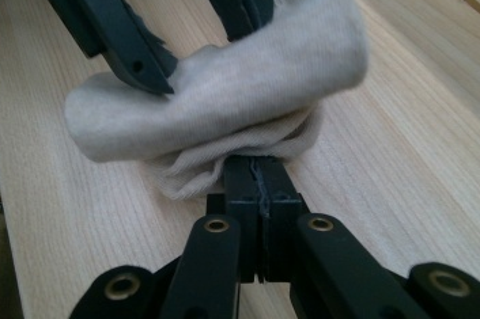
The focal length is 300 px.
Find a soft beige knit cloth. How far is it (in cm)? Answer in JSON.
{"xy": [241, 110], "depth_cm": 7.2}
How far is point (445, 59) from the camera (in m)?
0.135
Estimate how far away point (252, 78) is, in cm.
7.6
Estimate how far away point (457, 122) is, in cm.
12.2
